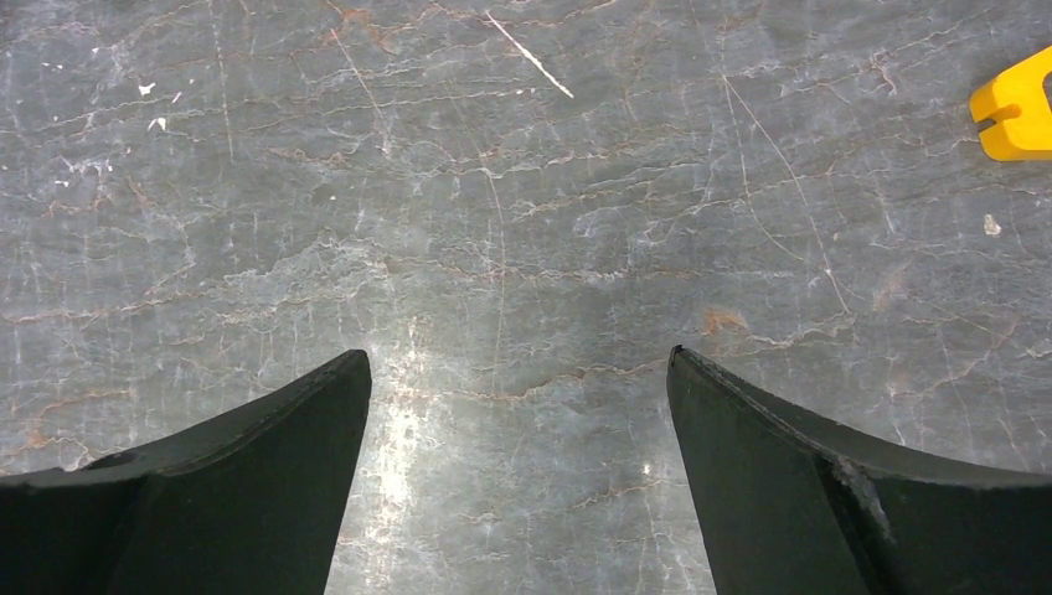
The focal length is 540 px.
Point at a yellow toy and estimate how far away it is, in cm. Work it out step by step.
Position in the image: (1010, 102)
Endpoints: (1010, 68), (1010, 160)
Apparent size = 160 - 68 = 92 px
Physical size ≈ 3.8 cm
Distance from the camera = focal length × physical size / apparent size = 540 × 3.8 / 92 = 22.3 cm
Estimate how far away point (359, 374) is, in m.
0.138
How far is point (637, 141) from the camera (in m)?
0.266
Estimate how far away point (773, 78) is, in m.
0.257
